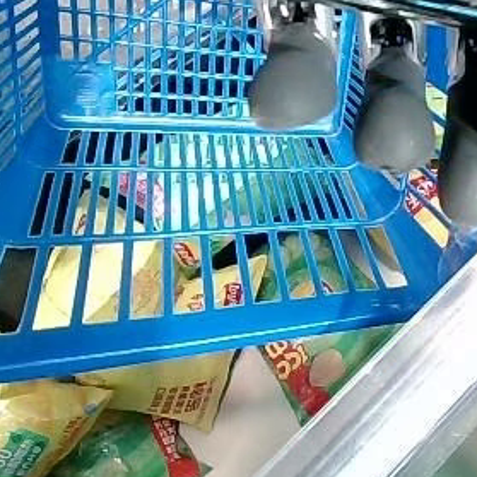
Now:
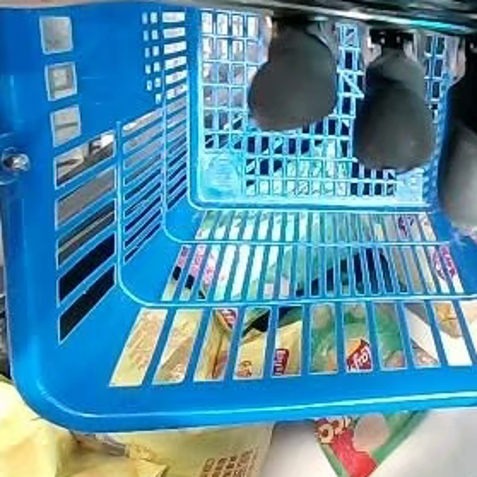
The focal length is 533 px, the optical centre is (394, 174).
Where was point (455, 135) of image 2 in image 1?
on the gripper
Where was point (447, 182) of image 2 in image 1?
on the gripper
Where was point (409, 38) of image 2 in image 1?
on the gripper
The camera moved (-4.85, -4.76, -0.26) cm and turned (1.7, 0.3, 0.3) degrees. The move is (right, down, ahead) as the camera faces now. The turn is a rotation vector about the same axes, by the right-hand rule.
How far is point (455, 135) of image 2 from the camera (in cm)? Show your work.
Match in image 1: it moves with the camera, so can't triangulate
Estimated depth ≈ 13.0 cm
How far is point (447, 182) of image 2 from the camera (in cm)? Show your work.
Match in image 1: it moves with the camera, so can't triangulate
Estimated depth ≈ 13.2 cm
